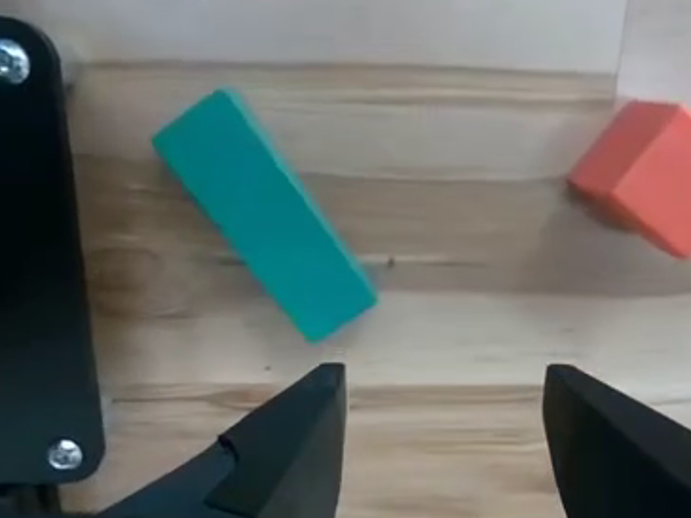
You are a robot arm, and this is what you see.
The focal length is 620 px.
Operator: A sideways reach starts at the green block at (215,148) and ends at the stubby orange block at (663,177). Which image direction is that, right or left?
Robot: Right
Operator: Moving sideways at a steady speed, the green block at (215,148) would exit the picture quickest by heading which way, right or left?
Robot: Left
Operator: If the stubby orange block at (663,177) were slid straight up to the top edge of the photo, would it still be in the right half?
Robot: Yes
